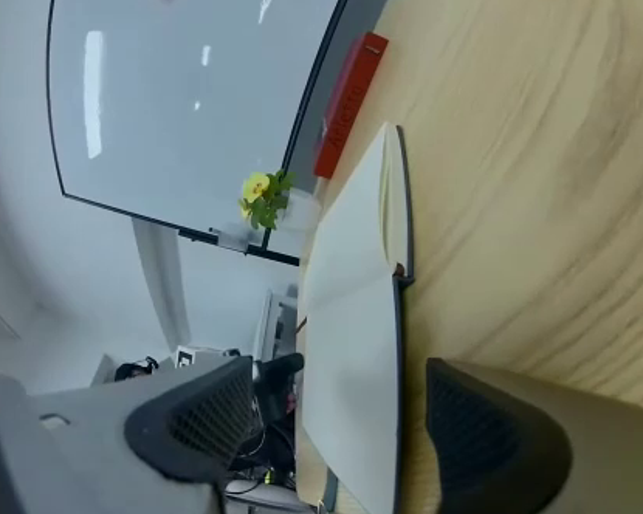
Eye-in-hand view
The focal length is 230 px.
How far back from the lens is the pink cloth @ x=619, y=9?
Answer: I don't see any pink cloth in this image.
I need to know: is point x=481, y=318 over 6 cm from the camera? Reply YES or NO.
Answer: YES
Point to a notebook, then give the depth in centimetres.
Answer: x=354, y=346, 15.1 cm
